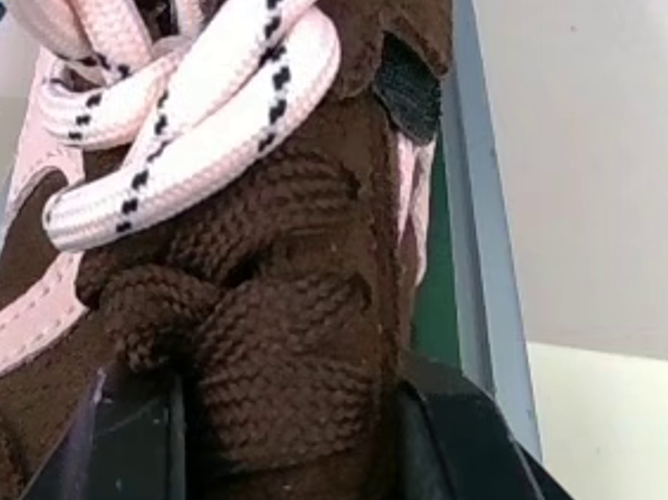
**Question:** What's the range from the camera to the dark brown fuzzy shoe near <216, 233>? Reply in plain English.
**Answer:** Measured from the camera, the dark brown fuzzy shoe near <216, 233> is 8.2 cm away.

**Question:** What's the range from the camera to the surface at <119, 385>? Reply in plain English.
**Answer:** Measured from the camera, the surface at <119, 385> is 8.0 cm away.

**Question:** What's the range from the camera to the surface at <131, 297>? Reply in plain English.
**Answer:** Measured from the camera, the surface at <131, 297> is 8.2 cm away.

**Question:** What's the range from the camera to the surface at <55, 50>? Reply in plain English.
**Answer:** Measured from the camera, the surface at <55, 50> is 9.9 cm away.

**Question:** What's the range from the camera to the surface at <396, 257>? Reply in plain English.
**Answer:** Measured from the camera, the surface at <396, 257> is 9.5 cm away.

